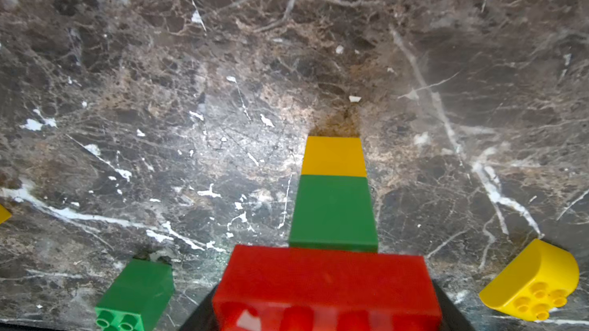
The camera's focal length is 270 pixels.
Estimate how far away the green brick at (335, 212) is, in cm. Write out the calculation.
True span ≈ 3.1 cm
Edge pixels: (294, 210), (373, 214)
Span in pixels = √((373 − 294)² + (214 − 210)²) = 79 px
Distance from the camera = focal length × true span / span in pixels = 270 × 3.1 / 79 = 10.6 cm
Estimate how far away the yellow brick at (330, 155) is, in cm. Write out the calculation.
True span ≈ 3.1 cm
Edge pixels: (304, 155), (363, 157)
Span in pixels = √((363 − 304)² + (157 − 155)²) = 59 px
Distance from the camera = focal length × true span / span in pixels = 270 × 3.1 / 59 = 14.2 cm
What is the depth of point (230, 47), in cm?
14.1
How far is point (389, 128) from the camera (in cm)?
15.7
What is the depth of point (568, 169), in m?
0.16
